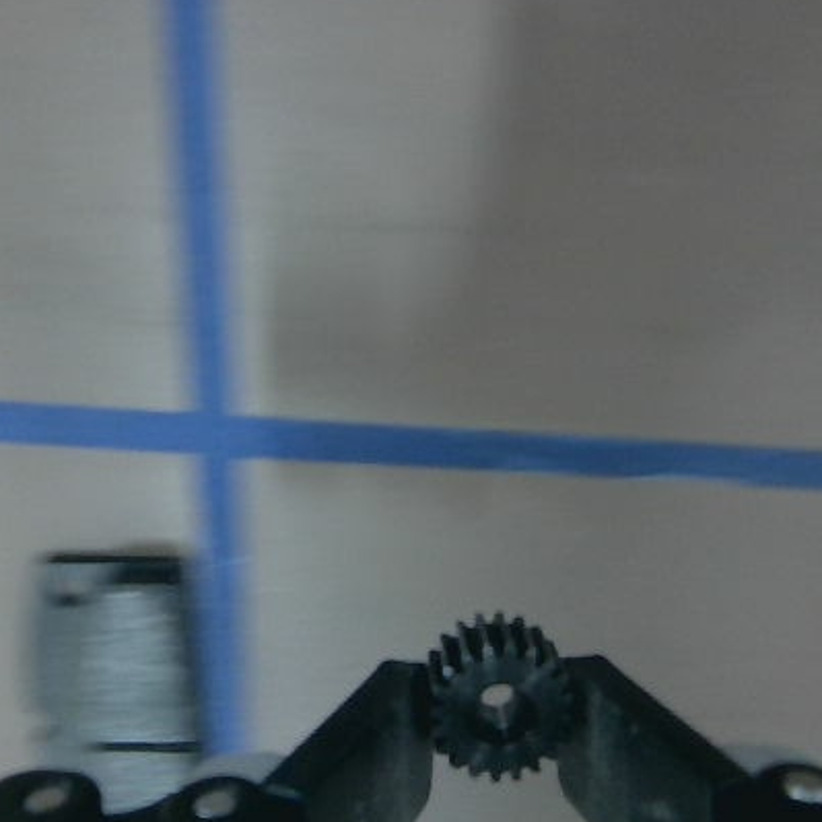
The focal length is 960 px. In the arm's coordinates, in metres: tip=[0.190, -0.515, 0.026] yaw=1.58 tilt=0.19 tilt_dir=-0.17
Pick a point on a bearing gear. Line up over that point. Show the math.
Bearing gear: at (503, 695)
Where the gripper would land: (482, 568)
Offset right in the picture ≈ 0.001 m
Offset up in the picture ≈ 0.019 m (measured parallel to the ground, though from here the point appears below the landing spot)
Picture right, in the arm's axes = (cos(yaw), sin(yaw)) = (cos(1.58), sin(1.58)) = (-0.009, 1.000)
Picture up, in the arm's axes = (-sin(yaw), cos(yaw)) = (-1.000, -0.009)
Move = offset right * picture right + offset up * picture up = 0.001 * (-0.009, 1.000) + 0.019 * (-1.000, -0.009) = (-0.019, 0.001) m
New position = tip + move = (0.190, -0.515) + (-0.019, 0.001) = (0.171, -0.514) m
Length of the move = sqrt((-0.019)^2 + 0.001^2) = 0.019 m
Lined up to begin with (within 0.02 m)? 0.019 < 0.02, so yes
